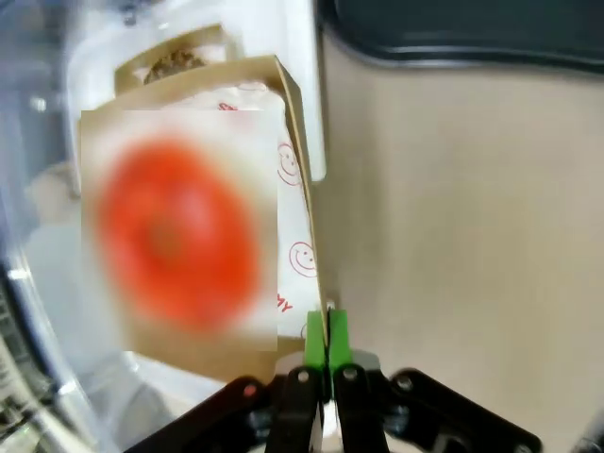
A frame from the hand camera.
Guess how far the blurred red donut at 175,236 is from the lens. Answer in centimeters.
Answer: Around 14.5 centimeters
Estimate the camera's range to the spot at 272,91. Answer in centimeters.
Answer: Around 12.6 centimeters
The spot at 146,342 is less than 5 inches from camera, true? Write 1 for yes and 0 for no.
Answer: 0
